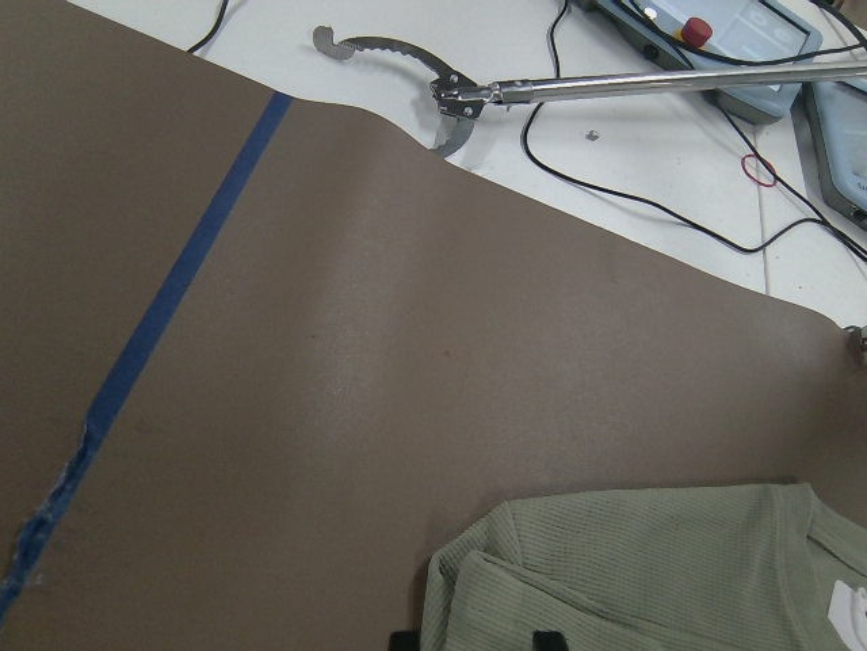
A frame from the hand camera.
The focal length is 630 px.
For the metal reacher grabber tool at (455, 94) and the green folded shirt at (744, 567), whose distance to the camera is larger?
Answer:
the metal reacher grabber tool
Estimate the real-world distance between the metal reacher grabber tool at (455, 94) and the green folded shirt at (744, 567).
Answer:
~38.5 cm
